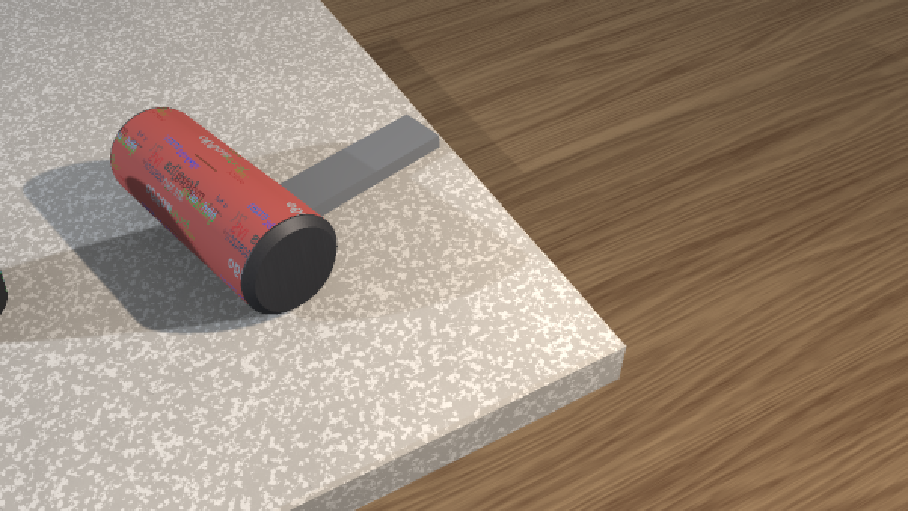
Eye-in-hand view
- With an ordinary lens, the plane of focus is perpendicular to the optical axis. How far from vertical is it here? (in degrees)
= 46
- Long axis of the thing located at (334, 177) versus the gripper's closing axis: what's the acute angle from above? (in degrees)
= 38
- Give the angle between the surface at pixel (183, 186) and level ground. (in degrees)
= 32
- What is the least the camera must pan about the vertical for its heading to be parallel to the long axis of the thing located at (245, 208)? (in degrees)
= 42
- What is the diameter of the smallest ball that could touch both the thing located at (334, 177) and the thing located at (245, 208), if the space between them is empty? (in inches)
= 0.4
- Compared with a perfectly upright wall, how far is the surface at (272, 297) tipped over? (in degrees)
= 0
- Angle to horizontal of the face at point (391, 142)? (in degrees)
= 0
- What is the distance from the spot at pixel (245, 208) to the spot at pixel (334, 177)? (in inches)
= 3.5
